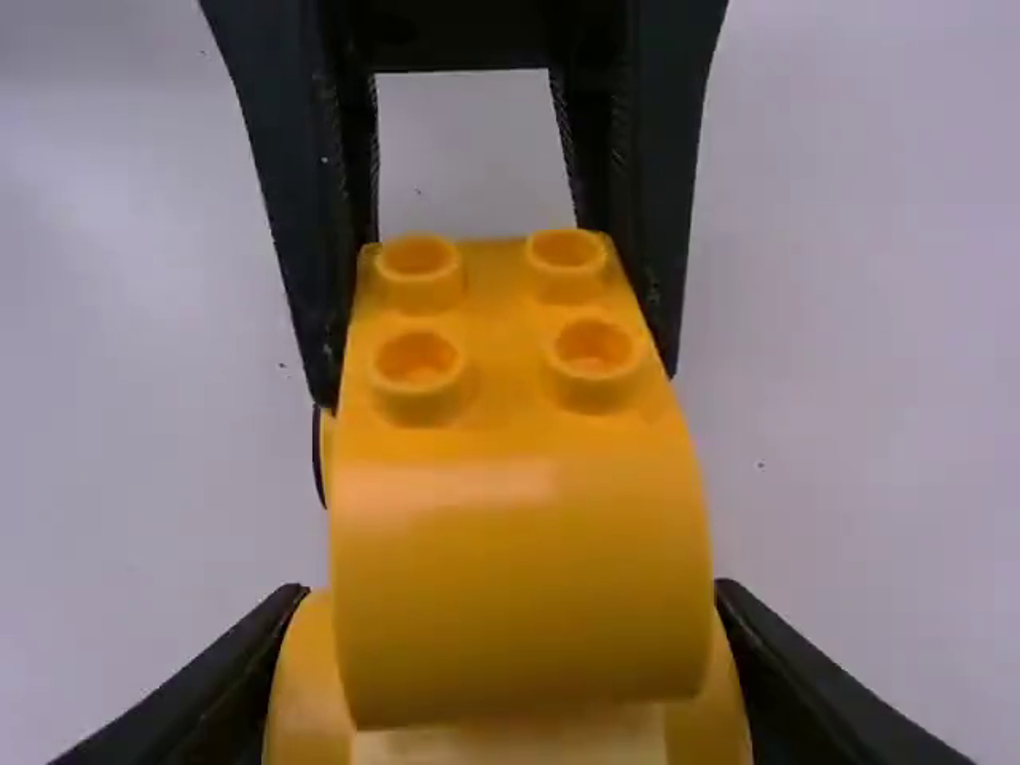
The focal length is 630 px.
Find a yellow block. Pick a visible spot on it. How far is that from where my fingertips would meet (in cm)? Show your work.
Where the fingertips would meet: pixel (516, 618), depth ≈ 9.5 cm
Yellow block: pixel (521, 566), depth ≈ 5.5 cm
Forward = object depth - fingertip depth = 5.5 - 9.5 = -4.0 cm
Right of the fingertips ≈ 0.0 cm
Down from the fingertips ≈ -1.9 cm
Distance = √(forward² + right² + down²) = √((-4.0)² + 0.0² + (-1.9)²) = 4.4 cm
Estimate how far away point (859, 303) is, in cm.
15.6
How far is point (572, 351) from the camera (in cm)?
6.3
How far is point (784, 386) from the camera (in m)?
0.139
